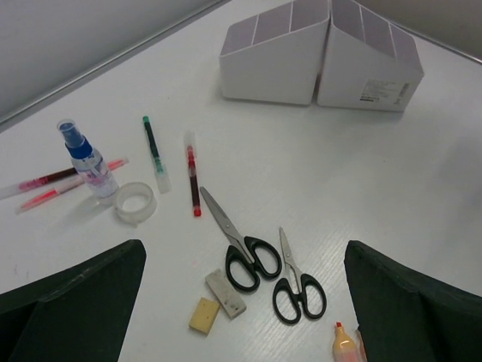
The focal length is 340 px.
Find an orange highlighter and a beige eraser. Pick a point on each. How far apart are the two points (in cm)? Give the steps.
Orange highlighter: at (346, 353), depth ~ 33.6 cm
Beige eraser: at (203, 317), depth ~ 34.9 cm
Difference across the image ~ 14.9 cm
Depth difference = 34.9 - 33.6 = 1.3 cm
Total distance = sqrt(difference across the image**2 + depth difference**2) = sqrt(14.9**2 + 1.3**2) = 15.0 cm
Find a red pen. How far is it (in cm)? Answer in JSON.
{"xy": [189, 136], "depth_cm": 49.2}
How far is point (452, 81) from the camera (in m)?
0.57
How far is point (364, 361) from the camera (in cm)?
33.9
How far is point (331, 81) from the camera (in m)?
0.48
